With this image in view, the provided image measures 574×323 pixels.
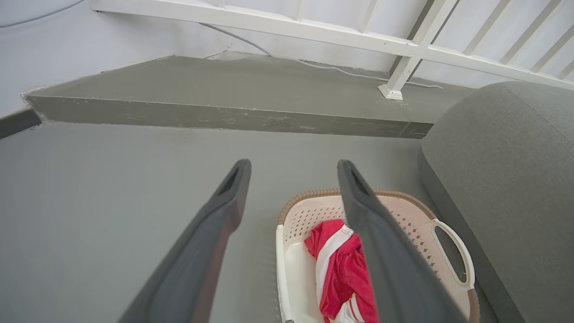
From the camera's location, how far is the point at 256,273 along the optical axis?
1.301 ft

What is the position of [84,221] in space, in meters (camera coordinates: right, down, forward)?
(-0.372, 0.124, 0.386)

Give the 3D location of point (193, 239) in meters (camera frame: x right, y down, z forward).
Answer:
(-0.029, 0.027, 0.068)

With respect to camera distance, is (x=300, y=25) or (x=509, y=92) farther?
(x=300, y=25)

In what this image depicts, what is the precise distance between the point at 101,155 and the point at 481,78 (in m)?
1.43

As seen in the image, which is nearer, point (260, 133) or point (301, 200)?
point (301, 200)

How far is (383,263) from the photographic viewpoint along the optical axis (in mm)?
64

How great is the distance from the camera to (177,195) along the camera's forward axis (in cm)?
45.9

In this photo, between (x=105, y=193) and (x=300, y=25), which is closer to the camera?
(x=105, y=193)

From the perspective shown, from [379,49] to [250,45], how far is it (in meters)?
0.43

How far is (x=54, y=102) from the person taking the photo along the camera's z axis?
0.47m

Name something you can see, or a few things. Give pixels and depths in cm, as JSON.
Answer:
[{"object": "white railing", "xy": [403, 50], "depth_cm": 64.3}, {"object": "basket", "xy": [296, 264], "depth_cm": 40.3}, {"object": "low grey step", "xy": [224, 114], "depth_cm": 56.6}]

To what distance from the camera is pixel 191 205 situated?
45.1 cm

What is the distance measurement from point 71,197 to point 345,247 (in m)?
0.53

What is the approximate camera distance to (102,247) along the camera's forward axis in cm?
36.8

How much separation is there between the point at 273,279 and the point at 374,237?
385 millimetres

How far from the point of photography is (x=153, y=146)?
0.52m

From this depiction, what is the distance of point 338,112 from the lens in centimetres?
64.2
